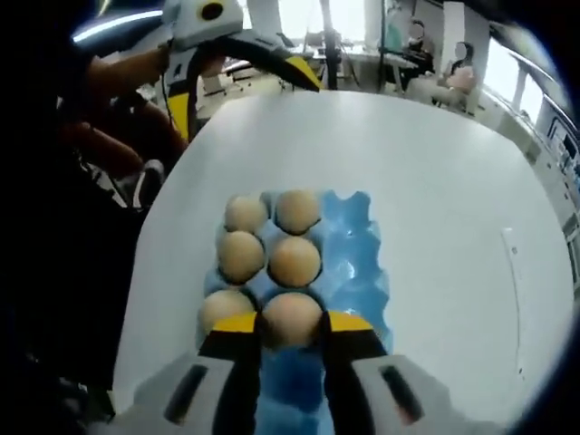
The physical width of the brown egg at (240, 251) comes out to 35 millimeters.
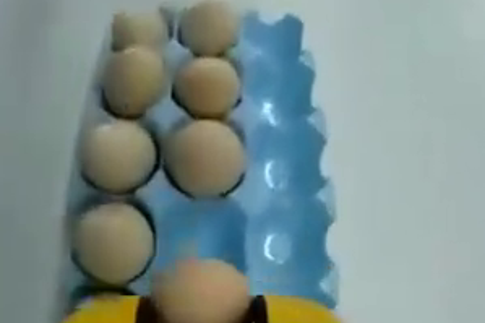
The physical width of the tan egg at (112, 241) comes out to 39 millimeters.
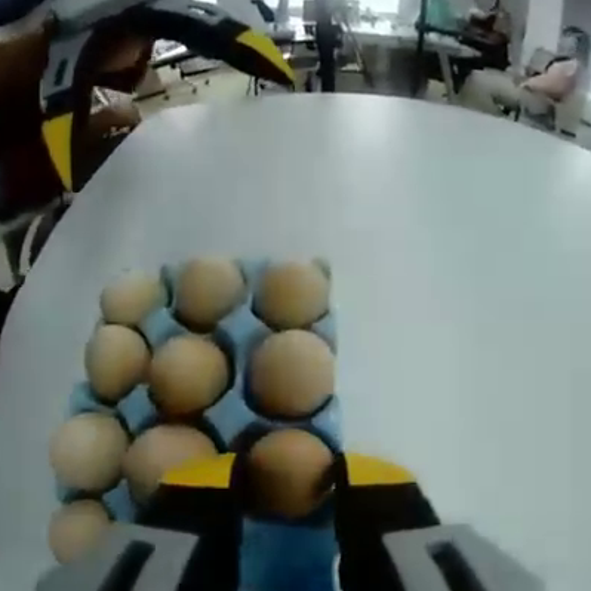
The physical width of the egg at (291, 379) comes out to 37 millimeters.
